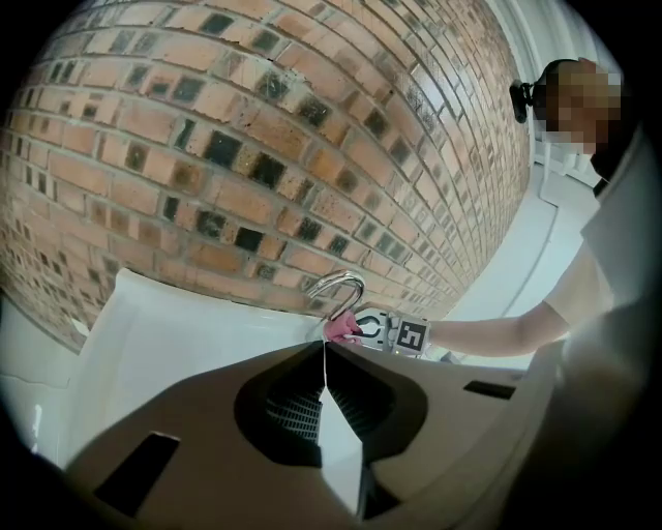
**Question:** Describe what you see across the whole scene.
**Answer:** A fisheye view shows a curved-looking brick wall above a white basin with a shiny metal tap. A gripper with dark, ridged jaws fills the lower part, and an arm reaches in from the right towards a pink item by the tap. A person with a blurred-out face is at the upper right.

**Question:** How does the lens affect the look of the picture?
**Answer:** Strong fisheye distortion with dark corners

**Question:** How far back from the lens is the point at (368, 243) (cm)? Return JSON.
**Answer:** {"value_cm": 37.9}

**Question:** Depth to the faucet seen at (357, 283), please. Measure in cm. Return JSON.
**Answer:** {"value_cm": 32.2}

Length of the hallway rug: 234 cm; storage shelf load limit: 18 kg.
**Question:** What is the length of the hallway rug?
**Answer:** The hallway rug is 234 cm long.

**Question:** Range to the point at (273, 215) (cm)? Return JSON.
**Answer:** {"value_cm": 26.3}

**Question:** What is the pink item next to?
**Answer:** The metal faucet

